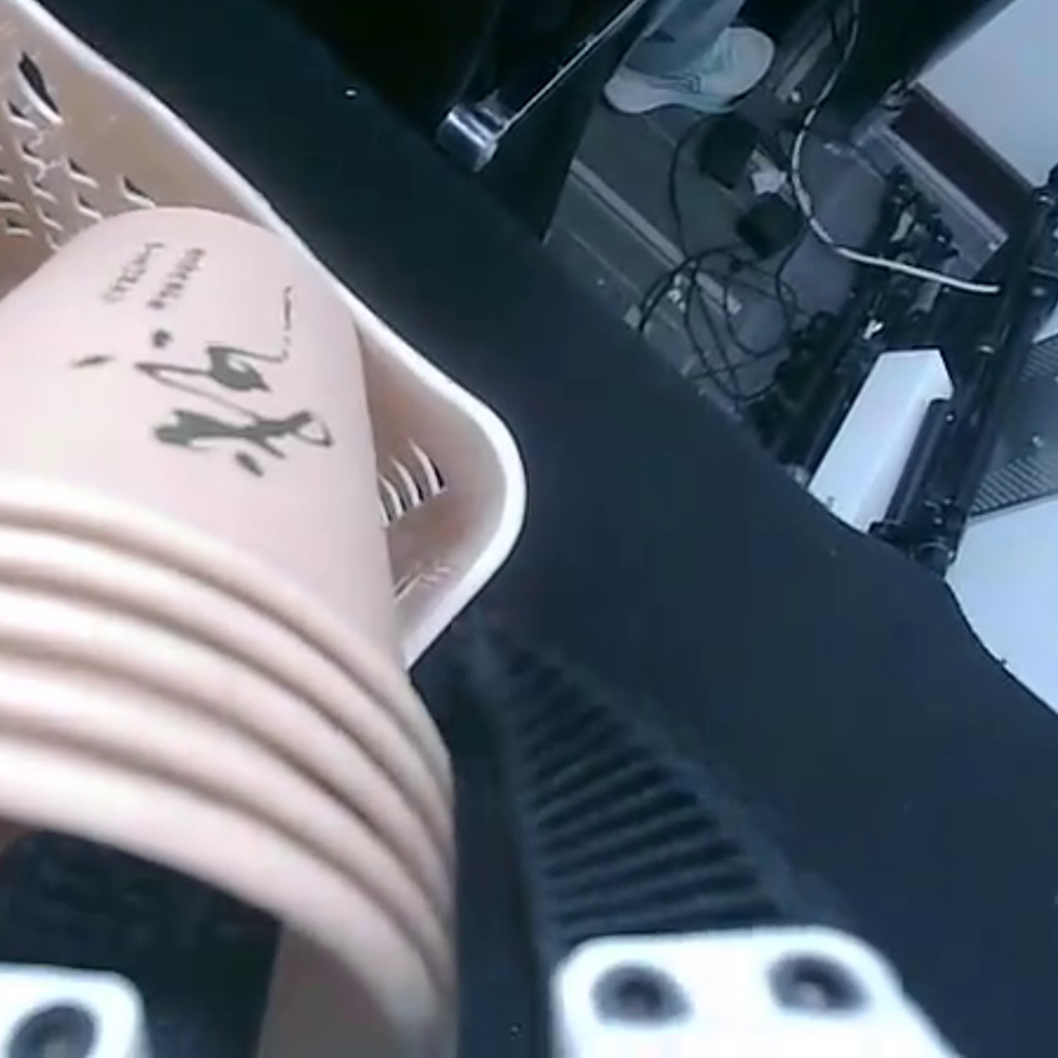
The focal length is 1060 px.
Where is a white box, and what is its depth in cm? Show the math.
Pixel: (889, 433)
Opposite edges: (849, 414), (910, 448)
Apparent span = sqrt((910 - 849)^2 + (448 - 414)^2) = 70 px
Real span ≈ 5.7 cm
Distance from the camera = focal length * real span / apparent span = 1060 * 5.7 / 70 = 86.3 cm
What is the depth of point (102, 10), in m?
0.349
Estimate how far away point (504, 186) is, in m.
0.586
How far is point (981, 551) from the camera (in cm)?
79.5
